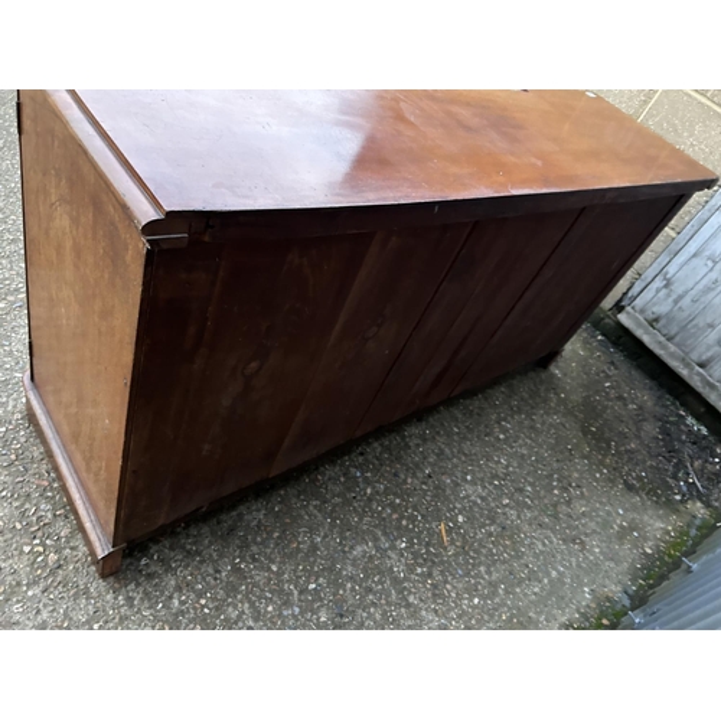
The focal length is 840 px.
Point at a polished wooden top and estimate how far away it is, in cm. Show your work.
Pixel: (375, 147)
Edge pixels: (98, 130), (713, 173)
Apparent size = √((713 - 98)² + (173 - 130)²) = 617 px
Physical size ≈ 127.0 cm
Depth = focal length · physical size / apparent size = 840 · 127.0 / 617 = 172.9 cm
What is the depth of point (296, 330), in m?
1.766
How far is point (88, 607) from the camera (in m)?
1.992
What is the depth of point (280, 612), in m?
2.128
